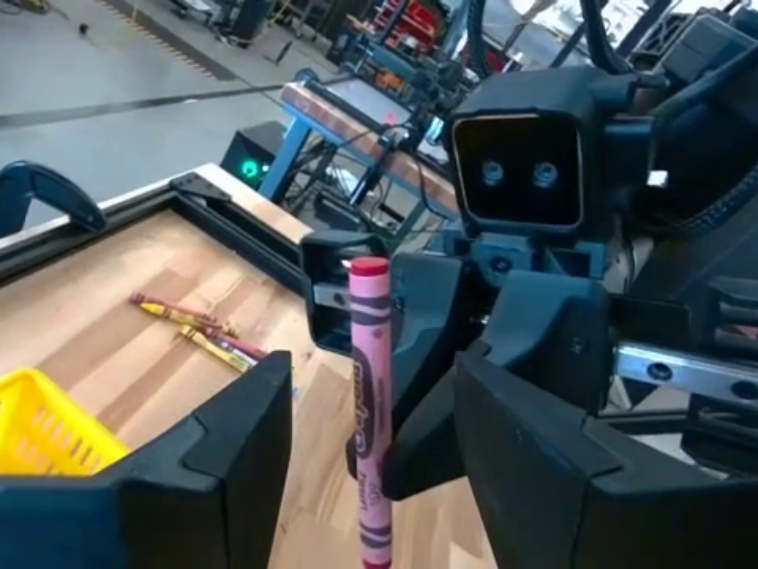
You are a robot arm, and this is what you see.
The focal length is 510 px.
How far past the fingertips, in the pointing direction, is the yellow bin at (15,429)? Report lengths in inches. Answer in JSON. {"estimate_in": 6}
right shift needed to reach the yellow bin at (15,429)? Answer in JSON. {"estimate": false}
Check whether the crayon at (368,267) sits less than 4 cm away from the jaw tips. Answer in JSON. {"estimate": true}
